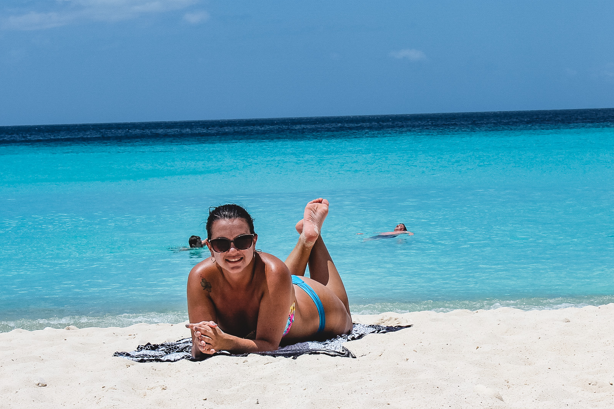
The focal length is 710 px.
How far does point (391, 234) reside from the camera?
37.8ft

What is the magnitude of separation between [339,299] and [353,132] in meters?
58.5

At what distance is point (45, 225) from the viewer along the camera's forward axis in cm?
1459

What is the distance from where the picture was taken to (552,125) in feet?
203

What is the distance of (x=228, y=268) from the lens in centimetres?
446

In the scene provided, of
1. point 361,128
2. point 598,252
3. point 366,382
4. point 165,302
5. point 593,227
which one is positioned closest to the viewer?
point 366,382

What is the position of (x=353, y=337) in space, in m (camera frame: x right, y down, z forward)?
(0.35, 1.00, 5.31)

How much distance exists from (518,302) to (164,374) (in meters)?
4.16

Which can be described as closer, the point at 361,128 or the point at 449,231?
the point at 449,231

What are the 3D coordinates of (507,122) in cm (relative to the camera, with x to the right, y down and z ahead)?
(2189, -896, 7535)

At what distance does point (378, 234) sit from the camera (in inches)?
463

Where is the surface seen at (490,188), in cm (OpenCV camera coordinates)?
(481, -42, 1816)

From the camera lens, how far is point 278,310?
15.1 feet

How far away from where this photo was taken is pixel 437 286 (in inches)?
324

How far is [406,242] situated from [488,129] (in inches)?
2069

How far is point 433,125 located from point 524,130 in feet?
64.9

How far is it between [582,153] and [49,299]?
85.1ft

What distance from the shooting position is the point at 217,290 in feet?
15.5

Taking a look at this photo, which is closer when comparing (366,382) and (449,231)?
(366,382)

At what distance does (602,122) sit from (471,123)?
15616 millimetres

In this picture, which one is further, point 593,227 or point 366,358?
point 593,227

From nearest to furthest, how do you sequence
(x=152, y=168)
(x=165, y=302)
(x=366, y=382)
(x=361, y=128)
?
(x=366, y=382)
(x=165, y=302)
(x=152, y=168)
(x=361, y=128)

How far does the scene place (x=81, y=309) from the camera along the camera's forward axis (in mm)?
7953
